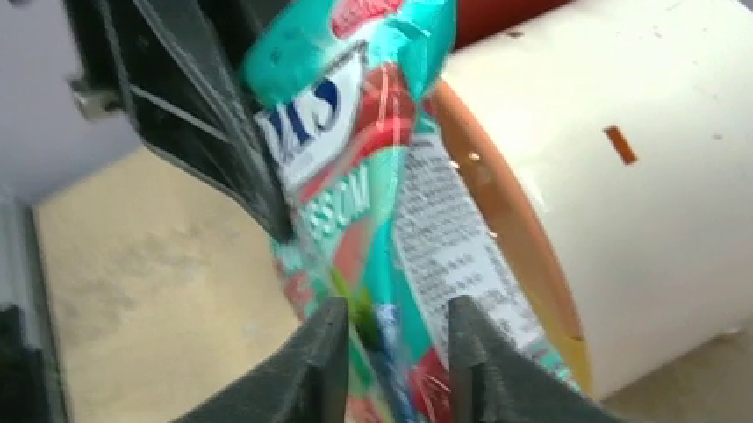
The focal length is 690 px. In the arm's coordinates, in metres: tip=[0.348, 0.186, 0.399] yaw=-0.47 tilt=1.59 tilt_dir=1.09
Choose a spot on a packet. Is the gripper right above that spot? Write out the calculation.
Packet: pixel (394, 237)
Spot straight below the gripper: (397, 307)
Offset right in the picture ≈ 0.002 m
Offset up in the picture ≈ 0.010 m
Picture right, in the arm's axes = (cos(yaw), sin(yaw)) = (cos(-0.47), sin(-0.47)) = (0.892, -0.453)
Picture up, in the arm's axes = (-sin(yaw), cos(yaw)) = (0.453, 0.892)
Move = offset right × picture right + offset up × picture up = 0.002 × (0.892, -0.453) + 0.010 × (0.453, 0.892) = (0.006, 0.008) m
Target = tip + move = (0.348, 0.186) + (0.006, 0.008) = (0.354, 0.194) m
Length of the move = √(0.006² + 0.008²) = 0.010 m
Lined up (within 0.02 m)? 0.010 < 0.02, so yes
